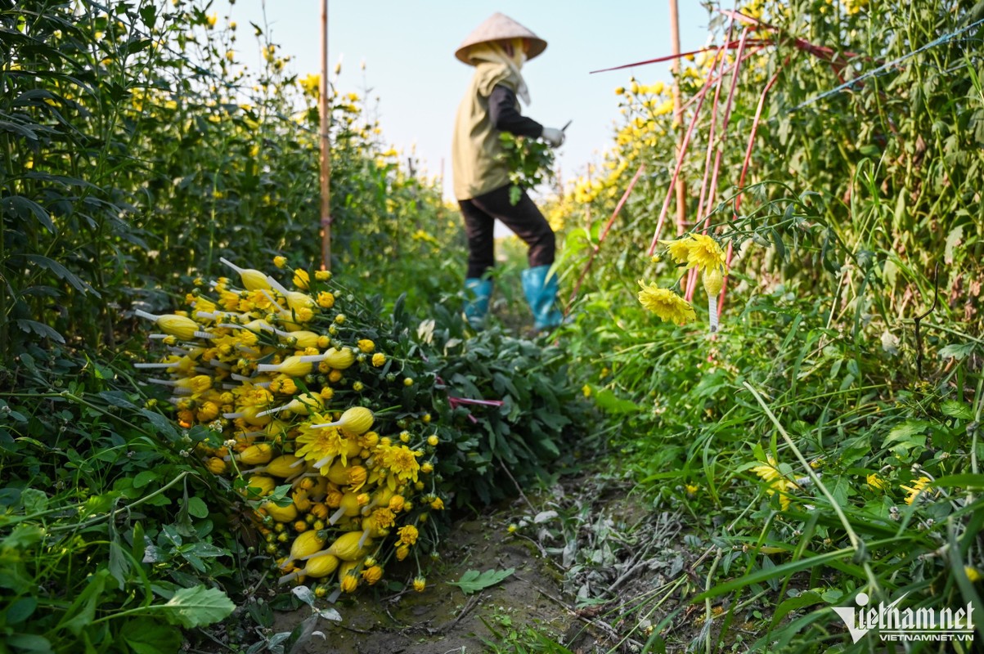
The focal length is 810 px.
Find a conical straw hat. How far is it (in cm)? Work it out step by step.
Location: (500, 33)
Edges: (461, 42), (544, 40)
Apparent span = √((544 - 461)² + (42 - 40)²) = 83 px
Physical span ≈ 41.7 cm
Depth = focal length × physical span / apparent span = 810 × 41.7 / 83 = 407.0 cm
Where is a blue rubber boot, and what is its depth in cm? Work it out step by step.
Location: (542, 297)
Edges: (534, 266), (549, 328)
Apparent span = √((549 - 534)² + (328 - 266)²) = 64 px
Physical span ≈ 32.7 cm
Depth = focal length × physical span / apparent span = 810 × 32.7 / 64 = 413.9 cm
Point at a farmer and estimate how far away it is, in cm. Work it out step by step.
Location: (493, 173)
Edges: (490, 20), (537, 329)
Apparent span = √((537 - 490)² + (329 - 20)²) = 313 px
Physical span ≈ 160.4 cm
Depth = focal length × physical span / apparent span = 810 × 160.4 / 313 = 415.1 cm
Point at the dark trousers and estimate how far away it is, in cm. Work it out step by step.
Location: (509, 218)
Edges: (465, 222), (555, 239)
Apparent span = √((555 - 465)² + (239 - 222)²) = 92 px
Physical span ≈ 47.7 cm
Depth = focal length × physical span / apparent span = 810 × 47.7 / 92 = 420.0 cm
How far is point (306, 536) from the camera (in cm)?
217.4
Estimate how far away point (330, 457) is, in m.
2.155
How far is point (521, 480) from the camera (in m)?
2.724
